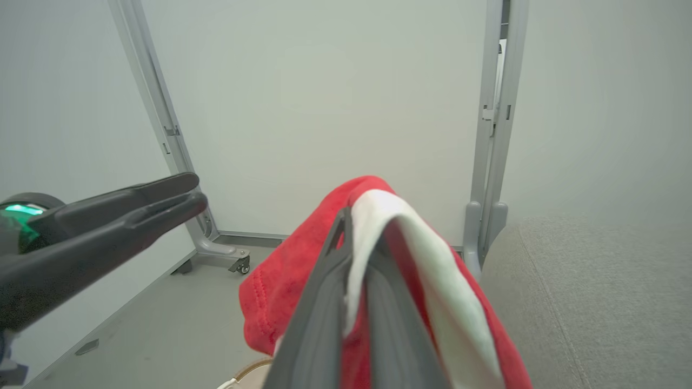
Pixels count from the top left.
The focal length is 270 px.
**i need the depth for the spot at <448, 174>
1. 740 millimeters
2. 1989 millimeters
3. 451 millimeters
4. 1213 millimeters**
1. 740 millimeters

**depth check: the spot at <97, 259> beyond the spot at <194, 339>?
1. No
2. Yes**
1. No

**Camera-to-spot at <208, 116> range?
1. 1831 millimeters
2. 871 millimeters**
2. 871 millimeters

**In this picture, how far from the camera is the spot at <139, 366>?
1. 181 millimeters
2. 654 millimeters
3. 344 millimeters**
2. 654 millimeters

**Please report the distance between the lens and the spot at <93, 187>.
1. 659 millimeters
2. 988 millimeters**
1. 659 millimeters

